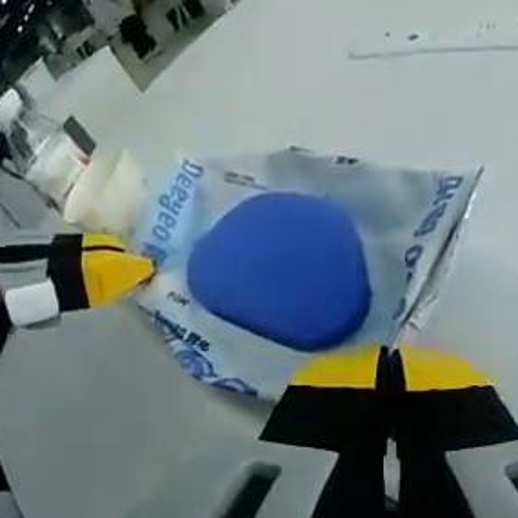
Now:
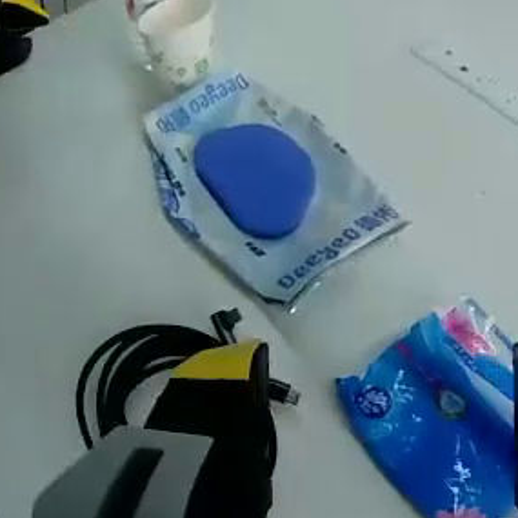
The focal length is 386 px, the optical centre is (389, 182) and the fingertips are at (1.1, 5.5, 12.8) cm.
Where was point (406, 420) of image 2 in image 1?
out of view
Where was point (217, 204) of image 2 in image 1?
[255, 335]
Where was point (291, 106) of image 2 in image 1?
[263, 156]
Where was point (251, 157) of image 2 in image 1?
[256, 244]
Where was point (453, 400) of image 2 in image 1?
out of view
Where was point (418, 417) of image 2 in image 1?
out of view
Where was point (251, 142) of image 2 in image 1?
[245, 227]
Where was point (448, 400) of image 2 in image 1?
out of view
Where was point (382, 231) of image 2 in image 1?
[449, 222]
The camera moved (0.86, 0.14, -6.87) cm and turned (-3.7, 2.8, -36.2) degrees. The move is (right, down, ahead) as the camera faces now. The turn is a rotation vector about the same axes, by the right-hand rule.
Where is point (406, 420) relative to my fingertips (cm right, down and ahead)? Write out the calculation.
Match in image 1: out of view, so can't triangulate
Estimated depth: about 16.8 cm
Right of the camera: about 0.9 cm
Down from the camera: about 12.1 cm
From the fingertips = (right, down, depth) - fingertips = (0.9, 12.1, 16.8) - (1.1, 5.5, 12.8) = (-0.2, 6.6, 4.0) cm
Between the fingers? no
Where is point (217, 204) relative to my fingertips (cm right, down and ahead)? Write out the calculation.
Match in image 1: (255, 335)
Lens distortion: too large to triangulate
Estimated depth: about 24.9 cm
Right of the camera: about -12.0 cm
Down from the camera: about 1.6 cm
From the fingertips = (right, down, depth) - fingertips = (-12.0, 1.6, 24.9) - (1.1, 5.5, 12.8) = (-13.1, -3.9, 12.1) cm
Between the fingers? no
